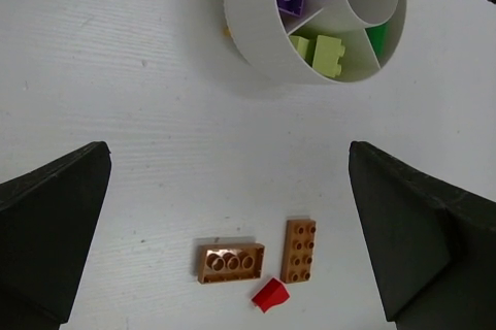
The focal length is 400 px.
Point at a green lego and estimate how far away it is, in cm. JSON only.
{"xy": [329, 50], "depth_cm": 32.0}
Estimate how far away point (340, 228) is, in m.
0.455
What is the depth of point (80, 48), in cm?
30.2
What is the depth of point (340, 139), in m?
0.450
